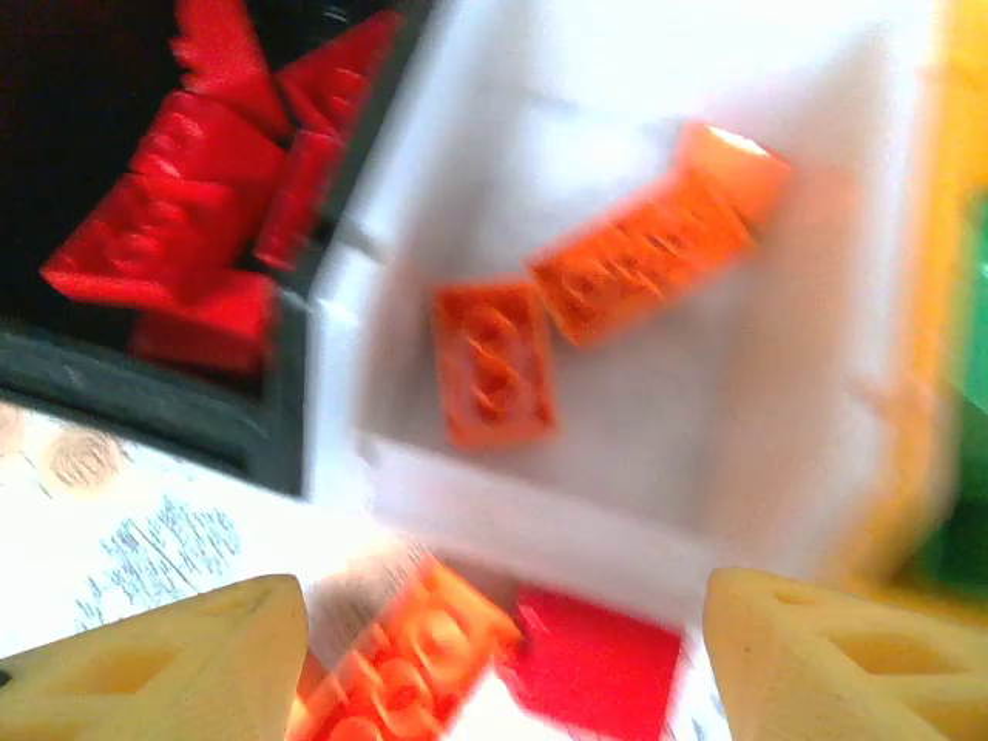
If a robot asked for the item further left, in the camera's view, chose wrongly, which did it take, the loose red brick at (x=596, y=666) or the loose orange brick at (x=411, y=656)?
the loose red brick

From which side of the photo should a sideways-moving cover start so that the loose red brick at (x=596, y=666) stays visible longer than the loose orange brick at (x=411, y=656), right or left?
left

